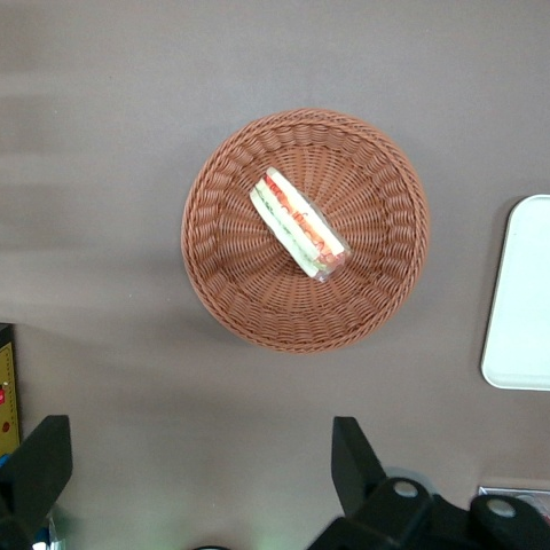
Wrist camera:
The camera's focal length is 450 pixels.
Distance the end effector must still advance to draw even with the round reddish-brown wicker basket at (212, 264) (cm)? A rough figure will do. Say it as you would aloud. forty-two centimetres
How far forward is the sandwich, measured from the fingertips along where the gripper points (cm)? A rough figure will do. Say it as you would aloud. thirty-four centimetres
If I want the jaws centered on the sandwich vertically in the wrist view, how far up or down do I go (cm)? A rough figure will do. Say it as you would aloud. up six centimetres
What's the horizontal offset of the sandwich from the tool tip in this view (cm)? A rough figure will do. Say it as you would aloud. right eight centimetres
